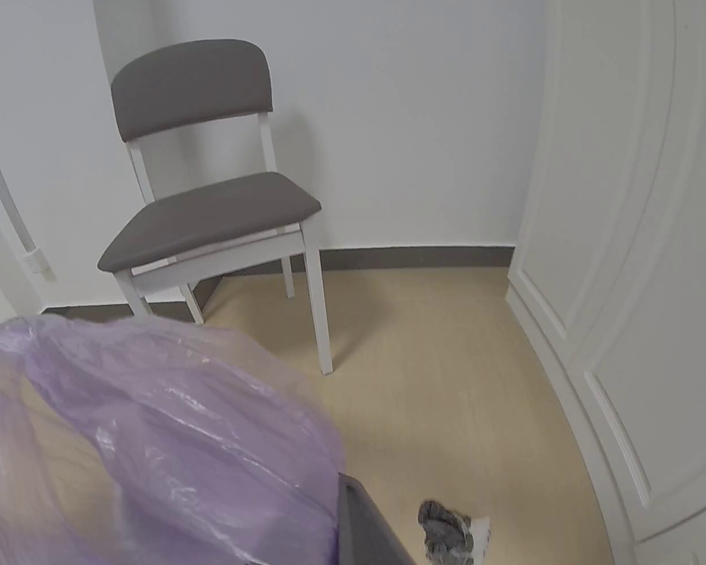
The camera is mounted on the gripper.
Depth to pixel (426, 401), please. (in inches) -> 25.5
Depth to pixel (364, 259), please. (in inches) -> 44.4
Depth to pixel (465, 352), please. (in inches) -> 30.5
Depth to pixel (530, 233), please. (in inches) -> 30.6
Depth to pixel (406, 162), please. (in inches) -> 37.0
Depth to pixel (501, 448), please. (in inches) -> 21.1
